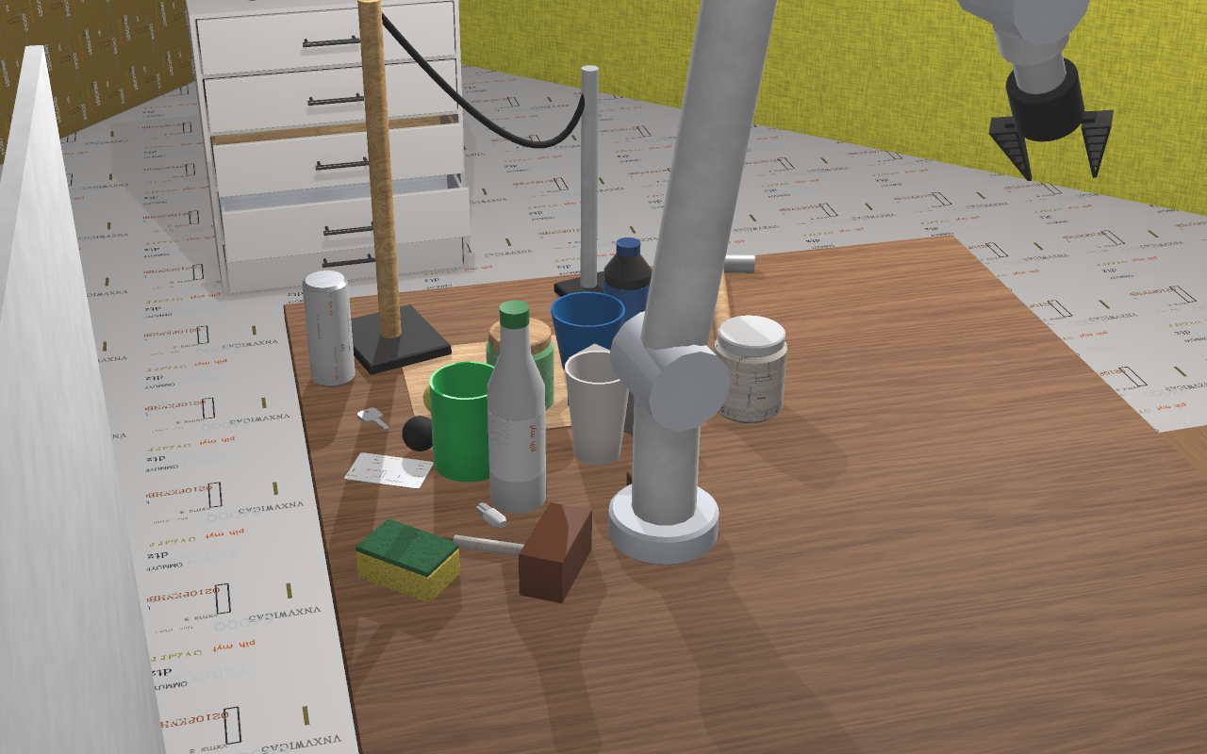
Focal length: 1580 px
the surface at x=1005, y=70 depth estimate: 4.38 m
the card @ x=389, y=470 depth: 1.74 m
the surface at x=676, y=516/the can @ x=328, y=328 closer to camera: the surface at x=676, y=516
